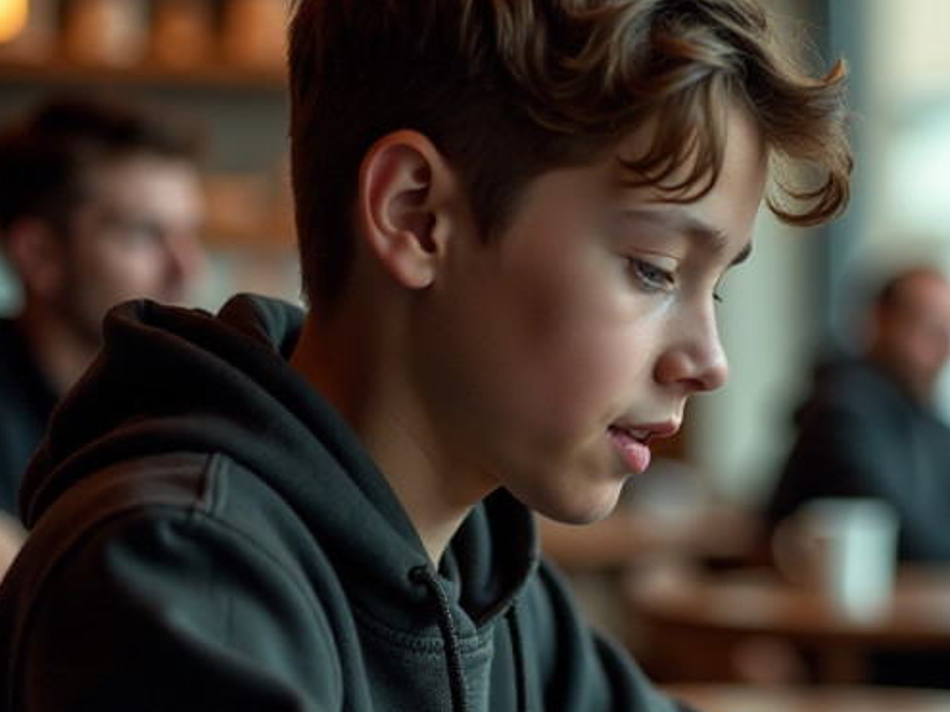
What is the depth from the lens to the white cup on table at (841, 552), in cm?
370.1
